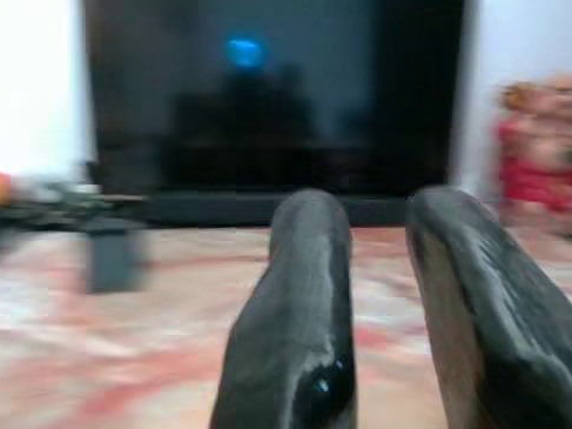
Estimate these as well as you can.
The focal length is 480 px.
depth of pixel [431, 194]
A rough figure will do. Say it as you would aloud. -> nine centimetres
Between pixel [186, 349] and pixel [431, 194], what's the distance? A rough figure will do. Say it as you would aloud. -> thirty-seven centimetres
Guess how far pixel [458, 229] is from the lens. A rough figure will do. Say it as you would aloud. -> eight centimetres
How far into the scene is pixel [517, 249], counting from the camera? A rough figure will do. Say it as you would aloud. -> seven centimetres
How long would a straight line from pixel [72, 422] to pixel [12, 388] be? A rough figure will do. Say it as you would aloud. -> seven centimetres
